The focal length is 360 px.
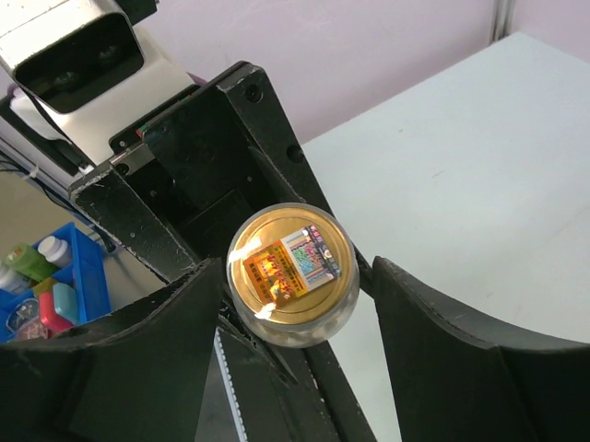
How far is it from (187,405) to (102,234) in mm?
794

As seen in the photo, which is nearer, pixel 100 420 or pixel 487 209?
pixel 100 420

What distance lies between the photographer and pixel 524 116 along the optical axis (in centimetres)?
67.2

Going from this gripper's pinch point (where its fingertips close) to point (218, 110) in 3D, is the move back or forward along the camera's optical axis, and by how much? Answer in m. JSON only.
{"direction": "forward", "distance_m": 0.025}

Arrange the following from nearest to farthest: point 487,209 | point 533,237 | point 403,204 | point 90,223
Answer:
point 533,237, point 487,209, point 403,204, point 90,223

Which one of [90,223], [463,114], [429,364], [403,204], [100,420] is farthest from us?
[90,223]

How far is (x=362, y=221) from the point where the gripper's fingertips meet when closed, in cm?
51.2

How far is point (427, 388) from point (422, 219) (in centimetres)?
55.9

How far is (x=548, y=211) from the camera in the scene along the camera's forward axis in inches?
21.82

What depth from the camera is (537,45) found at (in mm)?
766

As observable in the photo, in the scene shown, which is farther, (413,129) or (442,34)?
(442,34)

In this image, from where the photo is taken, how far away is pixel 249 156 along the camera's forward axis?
0.639 feet

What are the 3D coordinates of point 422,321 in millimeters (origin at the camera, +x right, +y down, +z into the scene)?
(31, 24, 89)

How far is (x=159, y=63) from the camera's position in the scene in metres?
0.169

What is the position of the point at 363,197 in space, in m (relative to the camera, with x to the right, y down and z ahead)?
(0.121, -0.049, 0.678)

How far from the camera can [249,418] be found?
0.507 metres

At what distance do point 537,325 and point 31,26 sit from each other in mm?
574

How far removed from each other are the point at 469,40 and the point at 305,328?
952mm

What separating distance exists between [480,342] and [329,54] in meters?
0.771

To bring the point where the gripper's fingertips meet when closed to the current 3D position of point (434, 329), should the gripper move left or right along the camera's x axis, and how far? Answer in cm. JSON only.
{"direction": "right", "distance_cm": 3.2}

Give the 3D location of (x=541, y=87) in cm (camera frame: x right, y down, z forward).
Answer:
(47.6, -26.8, 69.9)

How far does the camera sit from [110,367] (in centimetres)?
6.2

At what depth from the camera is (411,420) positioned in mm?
98

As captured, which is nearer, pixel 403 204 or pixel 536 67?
pixel 403 204

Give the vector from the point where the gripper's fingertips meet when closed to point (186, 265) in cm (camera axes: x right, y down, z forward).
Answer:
(-5.4, 0.4, 2.9)

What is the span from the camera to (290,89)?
0.763 m

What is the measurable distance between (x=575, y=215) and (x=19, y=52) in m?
0.661
